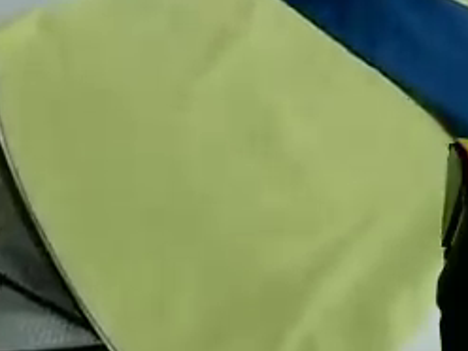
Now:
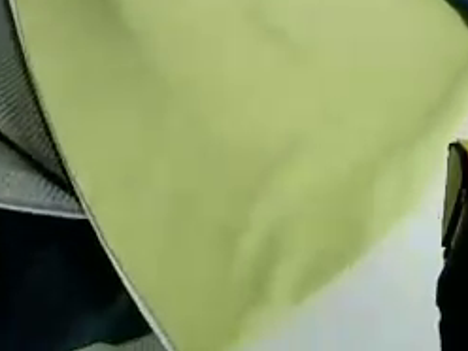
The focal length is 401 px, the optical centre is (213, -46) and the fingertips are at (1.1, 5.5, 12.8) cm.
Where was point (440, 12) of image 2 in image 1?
[430, 131]
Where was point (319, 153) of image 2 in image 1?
[331, 274]
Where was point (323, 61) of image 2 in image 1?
[325, 186]
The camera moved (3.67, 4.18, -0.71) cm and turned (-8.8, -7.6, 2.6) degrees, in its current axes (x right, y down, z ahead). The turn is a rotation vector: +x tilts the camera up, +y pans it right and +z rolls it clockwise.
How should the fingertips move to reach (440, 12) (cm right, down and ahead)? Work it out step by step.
In image 1: (430, 131)
Lens distortion: too large to triangulate
Estimated depth ≈ 22.1 cm
Right of the camera ≈ 14.2 cm
Down from the camera ≈ 3.6 cm
Offset = (right, down, depth) − fingertips = (14.2, 3.6, 22.1) − (1.1, 5.5, 12.8) = (13.1, -1.9, 9.3) cm
Would the fingertips close on that exact spot? no
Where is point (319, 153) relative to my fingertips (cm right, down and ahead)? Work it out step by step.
In image 1: (331, 274)
Lens distortion: too large to triangulate
Estimated depth ≈ 17.4 cm
Right of the camera ≈ 5.2 cm
Down from the camera ≈ 9.7 cm
Offset = (right, down, depth) − fingertips = (5.2, 9.7, 17.4) − (1.1, 5.5, 12.8) = (4.1, 4.2, 4.6) cm
Would the fingertips close on that exact spot? no
